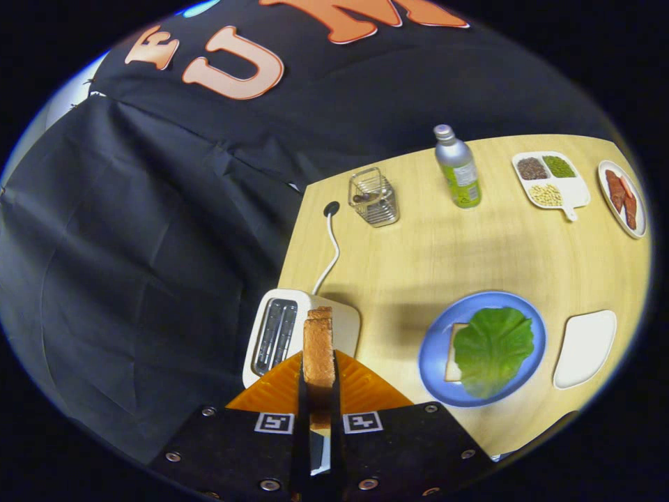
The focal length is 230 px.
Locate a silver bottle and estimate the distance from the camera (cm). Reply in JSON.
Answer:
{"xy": [457, 167], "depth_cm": 29.2}

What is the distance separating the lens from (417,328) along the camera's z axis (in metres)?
0.350

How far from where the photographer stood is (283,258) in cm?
103.7

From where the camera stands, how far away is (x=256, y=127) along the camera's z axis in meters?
0.714

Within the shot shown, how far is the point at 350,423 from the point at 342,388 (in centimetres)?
3.4

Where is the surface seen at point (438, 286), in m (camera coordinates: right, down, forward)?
(0.182, 0.069, 0.364)

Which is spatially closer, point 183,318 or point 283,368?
point 283,368

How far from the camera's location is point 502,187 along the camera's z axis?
35.2 centimetres

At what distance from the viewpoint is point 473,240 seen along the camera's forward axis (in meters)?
0.359

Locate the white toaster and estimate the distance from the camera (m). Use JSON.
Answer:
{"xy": [286, 333], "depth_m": 0.310}

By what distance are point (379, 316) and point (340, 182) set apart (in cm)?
47.7

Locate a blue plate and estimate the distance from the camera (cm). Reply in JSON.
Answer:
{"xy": [432, 348], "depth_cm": 30.0}

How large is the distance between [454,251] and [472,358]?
21.5 centimetres

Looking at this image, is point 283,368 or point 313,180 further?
point 313,180

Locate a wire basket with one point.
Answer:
(374, 197)

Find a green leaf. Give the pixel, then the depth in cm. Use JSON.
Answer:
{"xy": [493, 348], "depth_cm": 23.1}

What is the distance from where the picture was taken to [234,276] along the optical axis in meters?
0.833

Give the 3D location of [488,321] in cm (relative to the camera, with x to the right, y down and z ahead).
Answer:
(22.5, 11.2, 26.3)

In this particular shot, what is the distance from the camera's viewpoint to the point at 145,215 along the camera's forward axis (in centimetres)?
58.3

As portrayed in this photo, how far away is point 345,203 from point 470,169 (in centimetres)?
38.0

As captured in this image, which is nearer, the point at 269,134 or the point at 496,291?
the point at 496,291

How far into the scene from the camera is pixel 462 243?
1.217 feet
